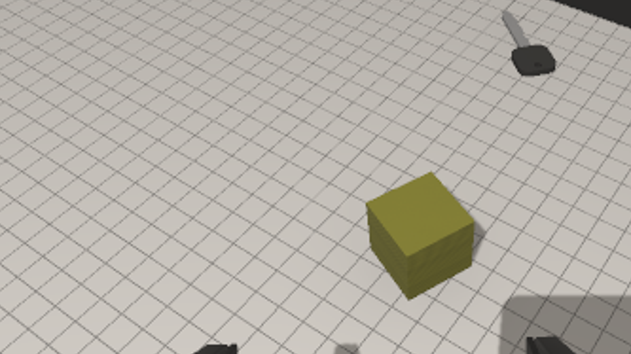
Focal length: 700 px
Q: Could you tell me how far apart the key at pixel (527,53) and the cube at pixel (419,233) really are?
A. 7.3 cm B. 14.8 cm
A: B
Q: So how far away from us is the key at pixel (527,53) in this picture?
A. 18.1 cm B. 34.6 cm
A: B
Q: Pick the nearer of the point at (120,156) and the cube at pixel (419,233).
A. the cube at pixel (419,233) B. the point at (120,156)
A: A
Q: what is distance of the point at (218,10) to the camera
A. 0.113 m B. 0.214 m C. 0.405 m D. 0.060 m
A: C
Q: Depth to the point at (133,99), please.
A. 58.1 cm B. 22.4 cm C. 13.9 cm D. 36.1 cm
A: D
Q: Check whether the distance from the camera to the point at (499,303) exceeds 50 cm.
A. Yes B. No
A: B
